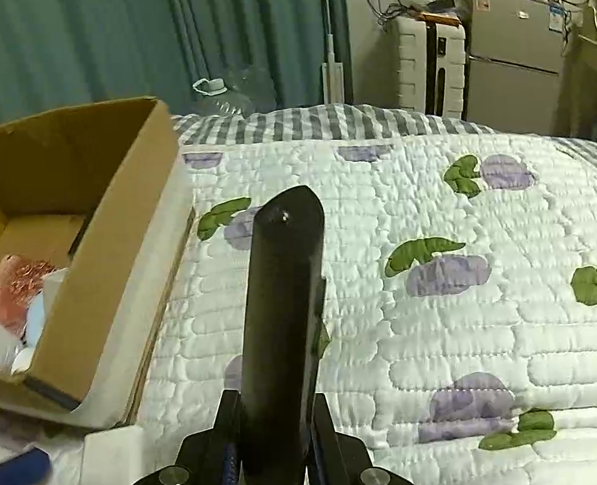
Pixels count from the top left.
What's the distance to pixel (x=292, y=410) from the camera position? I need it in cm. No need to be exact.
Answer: Roughly 8 cm.
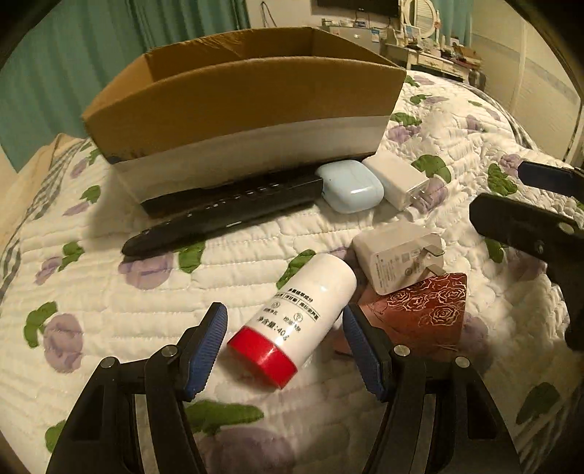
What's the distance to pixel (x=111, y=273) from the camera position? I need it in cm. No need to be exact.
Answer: Roughly 13 cm.
